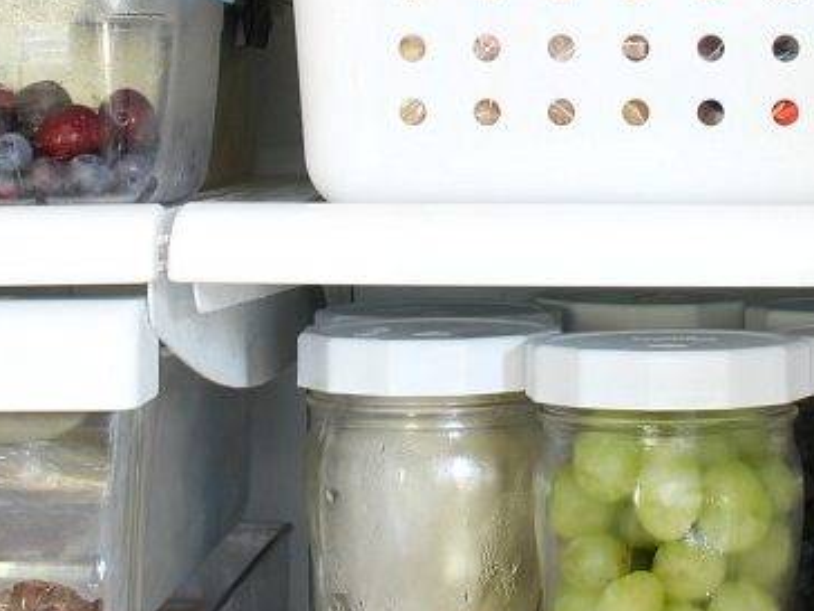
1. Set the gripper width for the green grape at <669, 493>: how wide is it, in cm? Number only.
2.1
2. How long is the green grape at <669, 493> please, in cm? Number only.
3.0
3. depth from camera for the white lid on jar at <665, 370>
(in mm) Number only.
817
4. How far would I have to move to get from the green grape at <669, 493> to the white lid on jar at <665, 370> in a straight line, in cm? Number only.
4.2
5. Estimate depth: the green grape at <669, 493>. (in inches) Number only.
32.5
